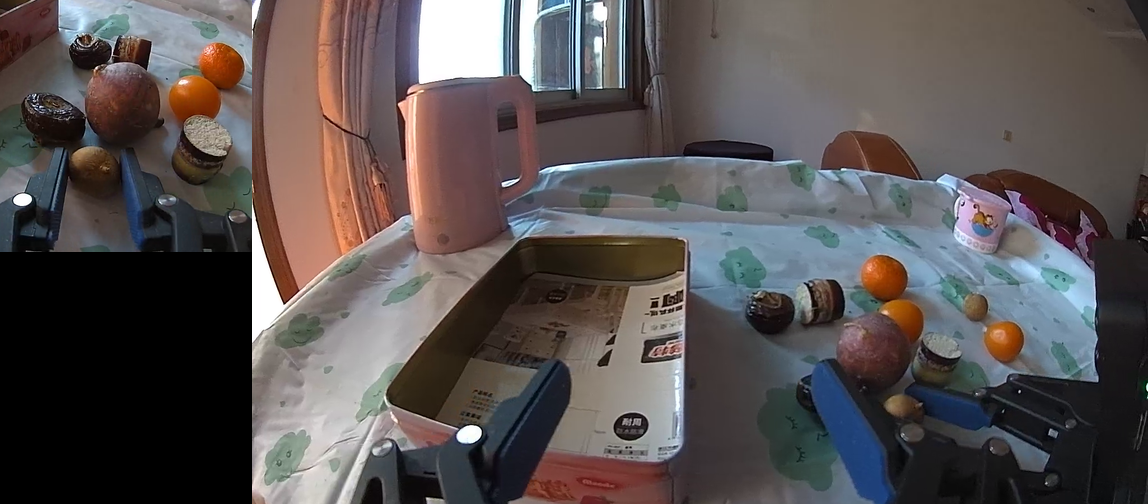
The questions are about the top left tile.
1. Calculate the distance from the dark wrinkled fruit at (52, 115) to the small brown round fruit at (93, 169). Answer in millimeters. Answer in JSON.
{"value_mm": 40}
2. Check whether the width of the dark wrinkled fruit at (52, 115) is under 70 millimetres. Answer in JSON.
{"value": true}
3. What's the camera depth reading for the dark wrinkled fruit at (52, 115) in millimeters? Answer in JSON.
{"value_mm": 131}
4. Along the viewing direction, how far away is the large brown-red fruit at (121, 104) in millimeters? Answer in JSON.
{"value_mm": 121}
